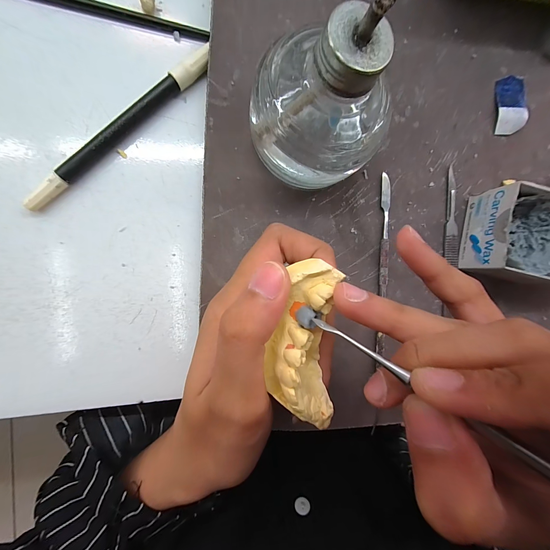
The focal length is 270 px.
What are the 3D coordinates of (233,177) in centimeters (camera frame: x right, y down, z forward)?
(-2.6, -6.1, 16.6)

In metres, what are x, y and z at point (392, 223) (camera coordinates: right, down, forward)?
(0.082, -0.036, 0.186)

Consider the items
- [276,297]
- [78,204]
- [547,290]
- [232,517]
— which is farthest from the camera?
[547,290]

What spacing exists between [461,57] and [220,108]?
0.179 metres

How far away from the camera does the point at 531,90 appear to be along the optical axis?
0.660 ft

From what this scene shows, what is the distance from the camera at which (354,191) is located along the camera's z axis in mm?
181

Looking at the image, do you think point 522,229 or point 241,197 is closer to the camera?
point 241,197

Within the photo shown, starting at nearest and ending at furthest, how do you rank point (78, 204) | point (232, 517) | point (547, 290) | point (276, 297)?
point (276, 297) < point (78, 204) < point (232, 517) < point (547, 290)

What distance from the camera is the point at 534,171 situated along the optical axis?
203 mm

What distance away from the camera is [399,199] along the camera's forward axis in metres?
0.187

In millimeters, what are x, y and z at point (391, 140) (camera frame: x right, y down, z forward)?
(80, -93, 185)

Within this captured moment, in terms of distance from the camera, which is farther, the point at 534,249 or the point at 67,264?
the point at 534,249

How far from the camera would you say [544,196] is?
0.172 m

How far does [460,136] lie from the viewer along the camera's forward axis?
0.638ft

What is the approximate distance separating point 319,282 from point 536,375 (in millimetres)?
63

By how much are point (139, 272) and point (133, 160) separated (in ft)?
0.220

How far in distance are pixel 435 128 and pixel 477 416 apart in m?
0.197

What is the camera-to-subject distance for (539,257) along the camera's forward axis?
18.1 cm

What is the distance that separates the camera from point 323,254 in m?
0.117

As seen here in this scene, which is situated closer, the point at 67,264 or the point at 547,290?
the point at 67,264

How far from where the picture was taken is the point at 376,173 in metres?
0.183

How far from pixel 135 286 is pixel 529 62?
0.321m
